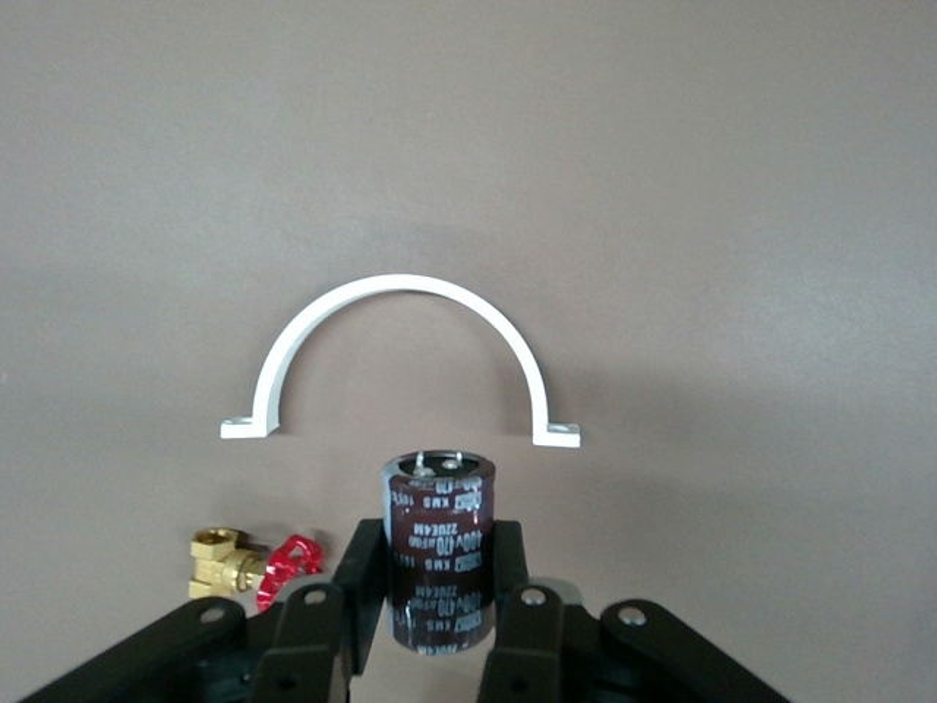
required jaw opening for the capacitor ... 0.025 metres
sensor-to-white curved plastic clamp distance ... 0.311 metres
estimated depth of the capacitor ... 0.137 metres
the capacitor tip-to-tip length ... 0.052 metres
